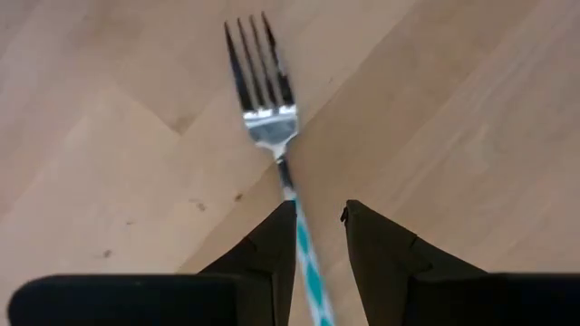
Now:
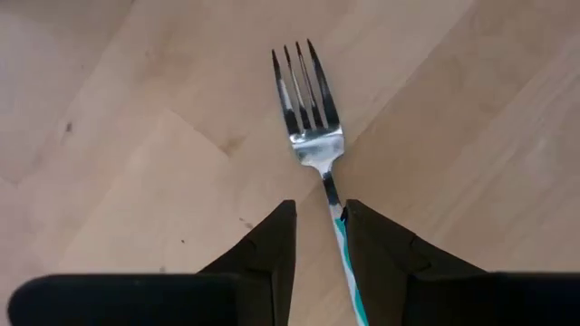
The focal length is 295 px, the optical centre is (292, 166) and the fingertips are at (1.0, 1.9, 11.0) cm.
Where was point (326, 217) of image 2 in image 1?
[279, 199]
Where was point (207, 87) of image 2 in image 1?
[154, 60]
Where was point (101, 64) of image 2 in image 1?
[29, 25]
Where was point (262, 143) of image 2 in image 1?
[214, 122]
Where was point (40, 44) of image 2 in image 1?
out of view
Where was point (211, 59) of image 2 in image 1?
[158, 28]
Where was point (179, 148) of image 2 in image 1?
[125, 126]
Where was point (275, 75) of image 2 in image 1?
[228, 50]
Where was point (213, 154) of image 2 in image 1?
[162, 134]
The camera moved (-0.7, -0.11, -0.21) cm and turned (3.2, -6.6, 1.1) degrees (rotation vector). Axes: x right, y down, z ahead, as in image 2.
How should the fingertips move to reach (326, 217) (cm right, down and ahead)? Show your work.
Same point in image 1: (279, 199)
Lens distortion: small
With the camera's turn undone = (279, 199) rotated by (-3.2, 6.6, -1.1) degrees = (314, 216)
Disparity in x = 314 − 326 = -12 px
Pixels from centre = 314 − 292 = 22 px
Depth = (focal length × move right − pixels from centre × move ahead) / disparity = (295 × (-0.7) − 22 × (-0.21)) / (-12) = (-206.5 − (-4.62)) / (-12) = -201.88 / (-12) = 16.8 cm
Right of the camera = (x − centre x) × depth / focal length = (326 − 292) × 16.8 / 295 = 1.9 cm
Down from the camera = (y − centre y) × depth / focal length = (217 − 166) × 16.8 / 295 = 2.9 cm
Offset = (right, down, depth) − fingertips = (1.9, 2.9, 16.8) − (1.0, 1.9, 11.0) = (0.9, 1.0, 5.8) cm
If I closed now, would that point be between the fingertips? no
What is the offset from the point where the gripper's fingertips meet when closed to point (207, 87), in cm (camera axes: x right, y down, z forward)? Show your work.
Same point in image 1: (154, 60)
Lens distortion: small, but the parallax is too slight for a reliable depth
Estimated depth ≈ 15.8 cm
Right of the camera = (x − centre x) × depth / focal length = (207 − 292) × 15.8 / 295 = -4.6 cm
Down from the camera = (y − centre y) × depth / focal length = (87 − 166) × 15.8 / 295 = -4.2 cm
Offset = (right, down, depth) − fingertips = (-4.6, -4.2, 15.8) − (1.0, 1.9, 11.0) = (-5.6, -6.1, 4.8) cm
If I closed now, would that point be between the fingertips? no
